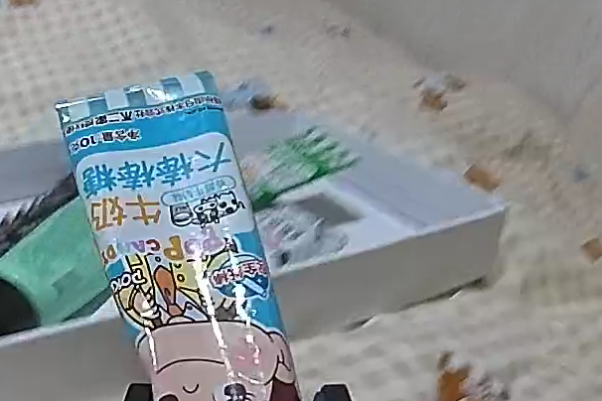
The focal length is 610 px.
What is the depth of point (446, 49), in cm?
86.6
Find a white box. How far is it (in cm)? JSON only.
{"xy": [424, 233], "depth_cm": 25.9}
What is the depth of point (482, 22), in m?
0.794
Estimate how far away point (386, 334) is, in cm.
23.5
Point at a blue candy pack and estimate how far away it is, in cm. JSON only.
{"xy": [153, 162], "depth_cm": 13.6}
